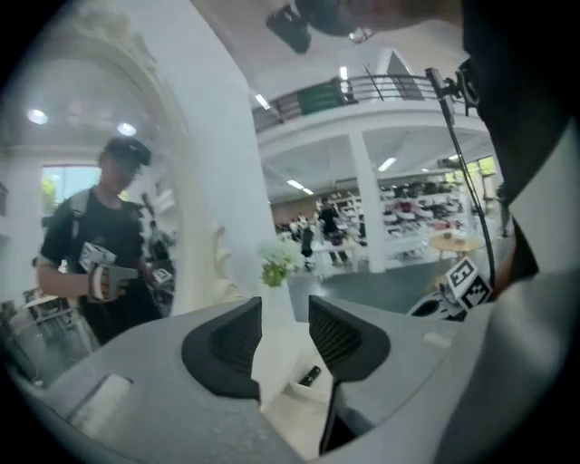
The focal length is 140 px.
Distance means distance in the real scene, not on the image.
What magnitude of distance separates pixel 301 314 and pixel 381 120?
3.593m

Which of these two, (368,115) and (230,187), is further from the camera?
(368,115)

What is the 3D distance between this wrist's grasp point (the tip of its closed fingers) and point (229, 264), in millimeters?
271

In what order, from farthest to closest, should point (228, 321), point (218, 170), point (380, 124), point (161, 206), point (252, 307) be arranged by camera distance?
1. point (380, 124)
2. point (218, 170)
3. point (161, 206)
4. point (252, 307)
5. point (228, 321)

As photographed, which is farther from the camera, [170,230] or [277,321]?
[277,321]

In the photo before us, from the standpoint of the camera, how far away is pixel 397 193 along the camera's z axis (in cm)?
251.9

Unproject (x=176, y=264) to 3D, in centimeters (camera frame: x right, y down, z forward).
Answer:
(-21.5, 6.3, 22.3)

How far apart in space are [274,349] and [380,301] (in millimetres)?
2011

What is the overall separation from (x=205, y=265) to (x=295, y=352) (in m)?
0.330

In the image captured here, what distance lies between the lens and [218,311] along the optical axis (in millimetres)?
72

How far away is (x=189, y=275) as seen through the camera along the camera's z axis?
223mm

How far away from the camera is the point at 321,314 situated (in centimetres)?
7.6

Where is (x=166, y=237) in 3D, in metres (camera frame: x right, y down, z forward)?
(-0.235, 0.012, 0.219)

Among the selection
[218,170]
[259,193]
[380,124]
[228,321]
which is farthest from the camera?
[380,124]

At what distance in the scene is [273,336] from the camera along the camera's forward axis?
0.360 meters

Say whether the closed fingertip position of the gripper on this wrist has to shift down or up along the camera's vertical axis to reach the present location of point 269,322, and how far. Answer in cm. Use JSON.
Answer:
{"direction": "down", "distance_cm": 23.8}

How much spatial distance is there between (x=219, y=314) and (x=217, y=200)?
330 millimetres

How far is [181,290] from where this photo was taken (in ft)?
0.709

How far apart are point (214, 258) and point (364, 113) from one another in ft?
9.796

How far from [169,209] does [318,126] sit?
8.874 ft

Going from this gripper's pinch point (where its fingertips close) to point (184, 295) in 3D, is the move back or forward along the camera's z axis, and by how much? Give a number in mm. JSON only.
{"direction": "forward", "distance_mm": 103}

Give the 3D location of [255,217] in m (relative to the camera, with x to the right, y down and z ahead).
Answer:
(-0.122, -0.058, 0.523)

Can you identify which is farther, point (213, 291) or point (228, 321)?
point (213, 291)

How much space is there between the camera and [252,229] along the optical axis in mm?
480

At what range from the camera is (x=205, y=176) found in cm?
30.5

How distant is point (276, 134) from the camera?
228.1 cm

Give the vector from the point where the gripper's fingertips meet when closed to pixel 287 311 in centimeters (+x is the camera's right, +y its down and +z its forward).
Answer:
(-0.2, 32.2, 48.6)
